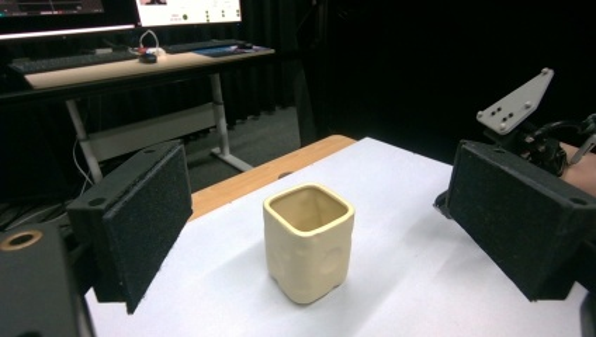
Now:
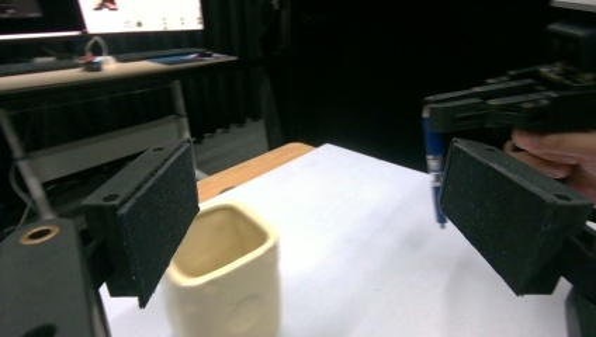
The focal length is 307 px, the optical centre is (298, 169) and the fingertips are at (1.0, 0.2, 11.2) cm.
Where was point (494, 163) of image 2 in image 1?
[504, 166]
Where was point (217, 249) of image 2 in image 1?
[301, 217]
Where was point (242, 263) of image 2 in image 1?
[334, 224]
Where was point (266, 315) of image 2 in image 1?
[342, 264]
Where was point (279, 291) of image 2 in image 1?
[350, 248]
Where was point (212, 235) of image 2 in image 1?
[298, 207]
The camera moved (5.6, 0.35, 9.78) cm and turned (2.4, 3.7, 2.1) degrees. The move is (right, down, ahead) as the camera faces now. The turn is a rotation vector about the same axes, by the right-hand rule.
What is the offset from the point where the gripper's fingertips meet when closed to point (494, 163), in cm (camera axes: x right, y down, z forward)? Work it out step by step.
Same point in image 1: (504, 166)
Lens distortion: small, but the shift is too small to rely on once the turn is undone
Estimated depth ≈ 8.3 cm
Right of the camera = (x − centre x) × depth ÷ focal length = (494 − 298) × 8.3 ÷ 307 = 5.3 cm
Down from the camera = (y − centre y) × depth ÷ focal length = (163 − 169) × 8.3 ÷ 307 = -0.2 cm
From the fingertips = (right, down, depth) − fingertips = (5.3, -0.2, 8.3) − (1.0, 0.2, 11.2) = (4.3, -0.4, -2.9) cm
If I closed now, would that point be between the fingertips? maybe
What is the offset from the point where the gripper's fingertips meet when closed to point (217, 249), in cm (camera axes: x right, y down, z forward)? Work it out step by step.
Same point in image 1: (301, 217)
Lens distortion: small
With the camera's turn undone = (301, 217) rotated by (-2.4, -3.7, -2.1) degrees = (283, 231)
Disparity in x = 283 − 217 = 66 px
Pixels from centre = 283 − 298 = -15 px
Depth = (focal length × move right − pixels from centre × move ahead) ÷ disparity = (307 × 5.6 − (-15) × 9.78) ÷ 66 = (1719.2 − (-146.7)) ÷ 66 = 1865.9 ÷ 66 = 28.3 cm
Right of the camera = (x − centre x) × depth ÷ focal length = (217 − 298) × 28.3 ÷ 307 = -7.5 cm
Down from the camera = (y − centre y) × depth ÷ focal length = (249 − 169) × 28.3 ÷ 307 = 7.4 cm
From the fingertips = (right, down, depth) − fingertips = (-7.5, 7.4, 28.3) − (1.0, 0.2, 11.2) = (-8.5, 7.2, 17.1) cm
If I closed now, would that point be between the fingertips? no
